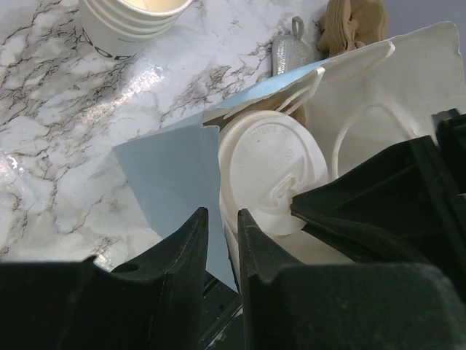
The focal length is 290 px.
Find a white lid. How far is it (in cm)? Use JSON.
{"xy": [271, 160], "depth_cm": 18.5}
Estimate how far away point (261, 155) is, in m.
0.181
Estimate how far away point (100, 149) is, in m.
0.331
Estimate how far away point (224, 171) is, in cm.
17.3
